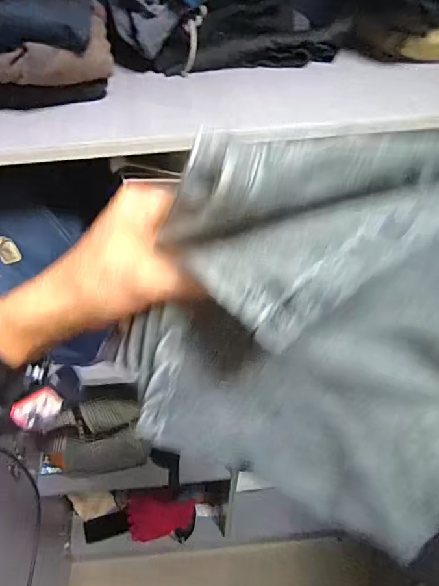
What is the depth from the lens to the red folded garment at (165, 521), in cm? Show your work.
Opposite edges: (127, 517), (196, 517)
True size across the view ≈ 20.7 cm
Apparent size = 196 - 127 = 69 px
Focal length ≈ 450 px
Depth = focal length * true size / apparent size = 450 * 20.7 / 69 = 135.0 cm
